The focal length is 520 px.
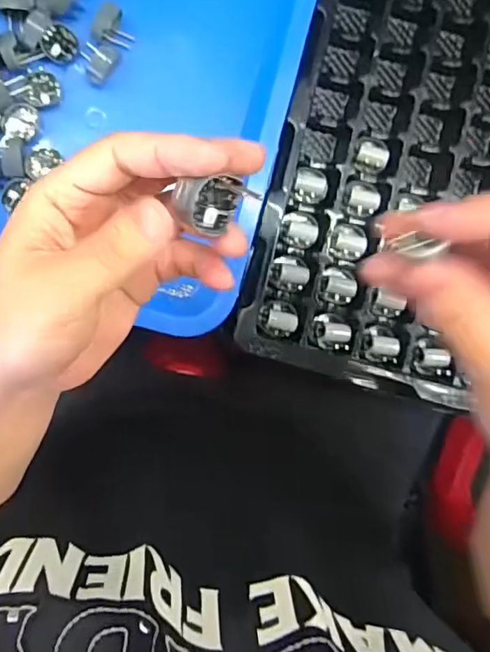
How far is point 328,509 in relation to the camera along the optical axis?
51.1 cm

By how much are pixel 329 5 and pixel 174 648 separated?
38.8cm

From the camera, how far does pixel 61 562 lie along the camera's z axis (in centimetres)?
28.2

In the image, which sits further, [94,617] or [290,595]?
[290,595]

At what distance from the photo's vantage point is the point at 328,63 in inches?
15.05

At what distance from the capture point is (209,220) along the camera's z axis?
201mm

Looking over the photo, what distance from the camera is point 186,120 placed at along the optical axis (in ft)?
1.254

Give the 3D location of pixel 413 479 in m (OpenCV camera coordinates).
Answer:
(0.138, 0.123, 0.516)

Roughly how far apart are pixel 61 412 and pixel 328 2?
14.50 inches

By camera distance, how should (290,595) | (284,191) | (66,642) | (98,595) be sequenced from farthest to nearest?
1. (284,191)
2. (290,595)
3. (98,595)
4. (66,642)

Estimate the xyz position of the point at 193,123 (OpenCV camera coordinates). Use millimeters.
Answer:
(-41, -161, 383)

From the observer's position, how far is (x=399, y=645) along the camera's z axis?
31.8cm

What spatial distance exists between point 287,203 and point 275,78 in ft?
0.291

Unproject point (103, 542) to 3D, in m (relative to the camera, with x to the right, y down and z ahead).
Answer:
(-0.084, 0.118, 0.311)

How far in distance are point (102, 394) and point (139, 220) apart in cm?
30.2

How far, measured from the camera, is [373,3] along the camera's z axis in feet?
1.193

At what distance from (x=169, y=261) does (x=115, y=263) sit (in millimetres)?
58

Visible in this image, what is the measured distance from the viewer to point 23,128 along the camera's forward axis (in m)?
0.339

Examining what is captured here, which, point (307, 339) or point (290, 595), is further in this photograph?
point (307, 339)

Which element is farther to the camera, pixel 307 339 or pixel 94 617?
pixel 307 339

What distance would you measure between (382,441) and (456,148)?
270 mm

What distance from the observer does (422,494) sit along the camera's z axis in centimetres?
51.4

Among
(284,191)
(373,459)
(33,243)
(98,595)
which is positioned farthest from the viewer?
(373,459)
